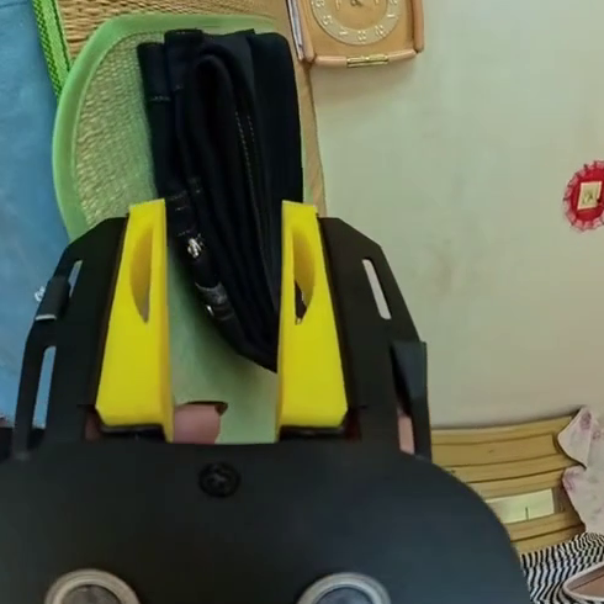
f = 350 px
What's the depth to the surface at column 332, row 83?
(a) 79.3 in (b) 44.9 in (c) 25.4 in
(b)
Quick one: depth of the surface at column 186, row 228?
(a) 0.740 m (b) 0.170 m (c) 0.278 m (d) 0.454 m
(c)
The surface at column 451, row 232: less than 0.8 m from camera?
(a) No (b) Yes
(a)
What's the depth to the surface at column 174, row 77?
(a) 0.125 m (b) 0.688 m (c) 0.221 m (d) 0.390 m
(c)
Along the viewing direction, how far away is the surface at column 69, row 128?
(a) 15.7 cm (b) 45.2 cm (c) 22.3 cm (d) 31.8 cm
(a)
